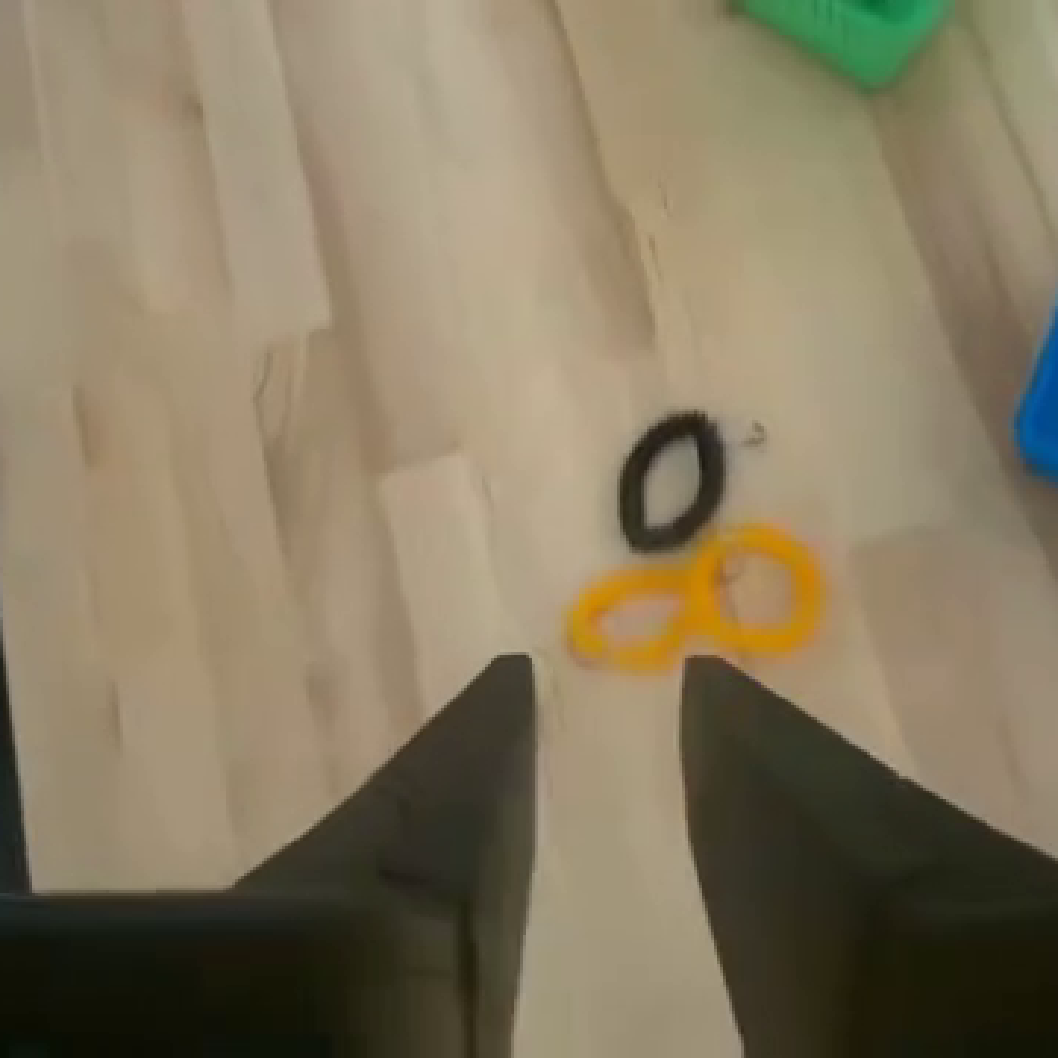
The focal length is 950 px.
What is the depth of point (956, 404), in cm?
37.7
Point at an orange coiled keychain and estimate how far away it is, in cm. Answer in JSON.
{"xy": [692, 583], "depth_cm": 38.7}
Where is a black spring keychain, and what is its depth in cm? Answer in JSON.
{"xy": [686, 427], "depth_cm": 39.4}
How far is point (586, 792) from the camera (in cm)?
38.2
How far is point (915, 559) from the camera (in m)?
0.370
